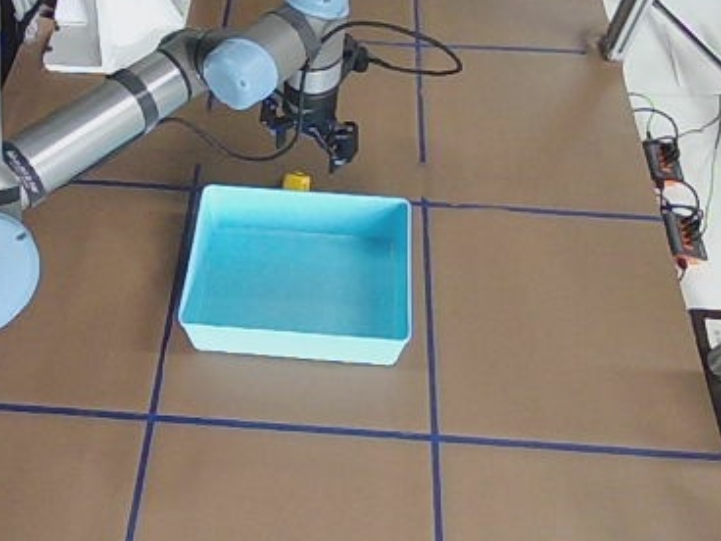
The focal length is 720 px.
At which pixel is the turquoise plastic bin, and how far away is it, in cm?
(308, 275), 115.3 cm
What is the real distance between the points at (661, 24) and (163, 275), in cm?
127.6
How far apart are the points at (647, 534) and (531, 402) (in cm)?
21.0
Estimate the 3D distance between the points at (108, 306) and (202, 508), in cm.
34.1
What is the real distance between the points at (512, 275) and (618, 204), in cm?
24.7
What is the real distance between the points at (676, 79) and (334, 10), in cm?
107.1
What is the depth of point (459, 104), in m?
1.375
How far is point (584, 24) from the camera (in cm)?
150.6
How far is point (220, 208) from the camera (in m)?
1.174
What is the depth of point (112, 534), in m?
0.937
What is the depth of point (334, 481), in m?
0.975
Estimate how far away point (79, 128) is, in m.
0.812
